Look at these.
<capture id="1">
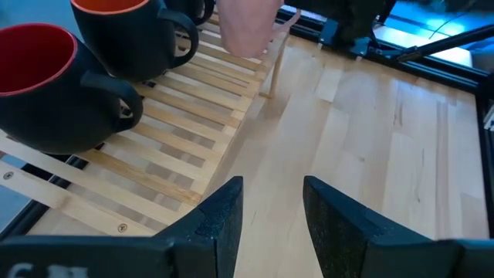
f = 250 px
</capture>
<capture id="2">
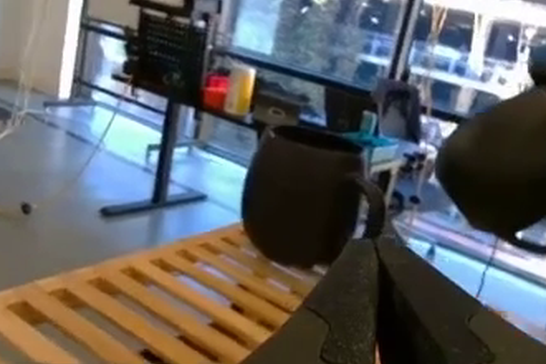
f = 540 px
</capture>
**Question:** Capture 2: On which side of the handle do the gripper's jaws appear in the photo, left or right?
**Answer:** left

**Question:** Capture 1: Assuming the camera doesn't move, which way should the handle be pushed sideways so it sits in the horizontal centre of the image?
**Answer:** right

